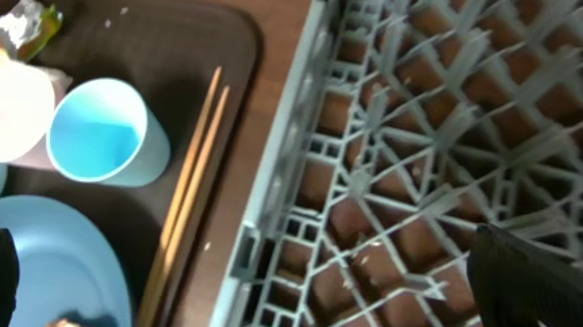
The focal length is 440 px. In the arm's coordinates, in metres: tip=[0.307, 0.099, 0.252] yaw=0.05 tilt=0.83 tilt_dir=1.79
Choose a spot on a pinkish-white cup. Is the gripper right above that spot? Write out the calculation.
Pinkish-white cup: at (16, 97)
Where the gripper would land: (311, 278)
Error right in the image ≈ -0.221 m
Error up in the image ≈ 0.131 m
Image right, in the arm's axes = (cos(yaw), sin(yaw)) = (cos(0.05), sin(0.05)) = (0.999, 0.050)
Image up, in the arm's axes = (-sin(yaw), cos(yaw)) = (-0.050, 0.999)
Move = error right · image right + error up · image up = -0.221 · (0.999, 0.050) + 0.131 · (-0.050, 0.999) = (-0.227, 0.120) m
Goal = tip + move = (0.307, 0.099) + (-0.227, 0.120) = (0.080, 0.219) m
Length of the move = √((-0.227)² + 0.120²) = 0.257 m
Lined up (within 0.02 m)? 0.257 ≥ 0.02, so no
